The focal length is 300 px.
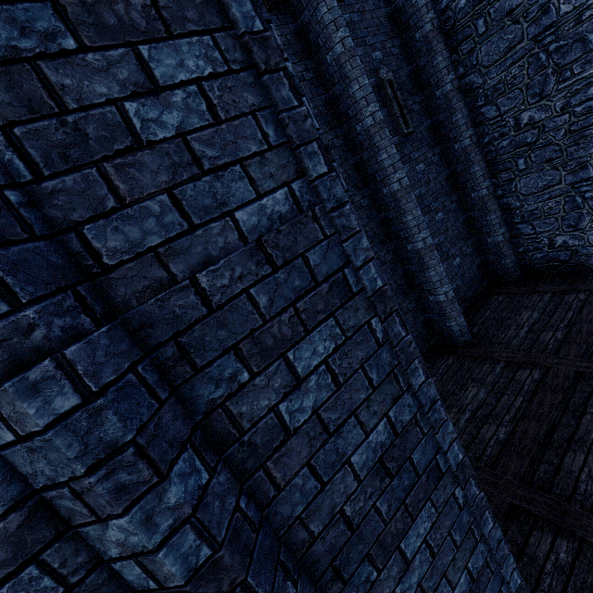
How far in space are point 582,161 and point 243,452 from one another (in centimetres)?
982

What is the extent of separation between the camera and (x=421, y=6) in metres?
7.45

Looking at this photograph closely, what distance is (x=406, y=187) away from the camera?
6.75 meters

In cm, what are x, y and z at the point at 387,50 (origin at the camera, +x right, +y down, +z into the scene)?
(240, -646, 778)

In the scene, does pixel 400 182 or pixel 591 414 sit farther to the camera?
pixel 400 182

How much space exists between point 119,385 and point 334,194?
1.39 metres

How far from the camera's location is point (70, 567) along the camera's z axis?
3.46ft

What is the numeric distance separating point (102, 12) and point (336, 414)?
82.3 inches

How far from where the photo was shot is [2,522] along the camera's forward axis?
38.2 inches

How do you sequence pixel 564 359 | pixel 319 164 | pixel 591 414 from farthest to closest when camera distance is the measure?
pixel 564 359, pixel 591 414, pixel 319 164

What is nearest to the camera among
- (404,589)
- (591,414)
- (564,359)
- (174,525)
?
(174,525)

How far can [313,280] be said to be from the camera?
1607 millimetres

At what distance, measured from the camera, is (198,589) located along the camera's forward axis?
109cm

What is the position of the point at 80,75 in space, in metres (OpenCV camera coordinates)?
(-0.82, -0.84, 1.12)

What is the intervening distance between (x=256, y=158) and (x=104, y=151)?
0.64 m

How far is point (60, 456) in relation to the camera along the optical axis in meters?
0.92

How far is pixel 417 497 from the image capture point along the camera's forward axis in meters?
1.96

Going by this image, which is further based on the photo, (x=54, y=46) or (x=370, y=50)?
(x=370, y=50)

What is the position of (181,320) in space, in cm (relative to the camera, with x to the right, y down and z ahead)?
(-49, 10, 126)

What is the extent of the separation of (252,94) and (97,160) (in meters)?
0.80

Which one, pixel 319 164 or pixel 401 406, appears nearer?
pixel 319 164

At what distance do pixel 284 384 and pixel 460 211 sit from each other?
9727 mm

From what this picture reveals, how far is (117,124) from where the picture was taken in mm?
1177
